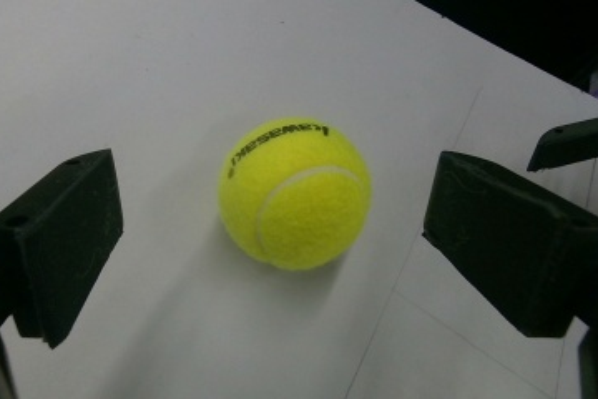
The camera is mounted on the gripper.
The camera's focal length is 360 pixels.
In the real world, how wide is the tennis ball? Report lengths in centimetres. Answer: 6.2 centimetres
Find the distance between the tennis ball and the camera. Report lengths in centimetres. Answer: 13.2 centimetres
